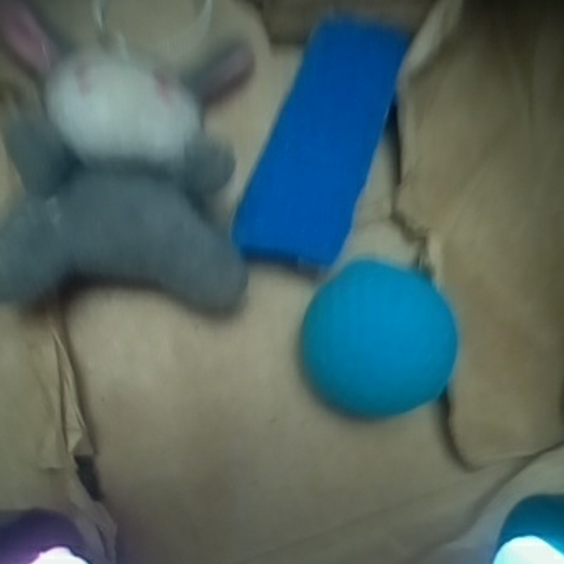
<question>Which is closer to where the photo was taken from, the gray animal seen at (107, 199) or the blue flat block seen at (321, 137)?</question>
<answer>Going with the gray animal.</answer>
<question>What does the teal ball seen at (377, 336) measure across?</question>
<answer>Roughly 3.9 centimeters.</answer>
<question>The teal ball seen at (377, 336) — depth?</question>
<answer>13.1 centimeters, roughly.</answer>
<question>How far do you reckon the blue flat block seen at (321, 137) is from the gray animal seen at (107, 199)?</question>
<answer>It's about 5.7 centimeters.</answer>
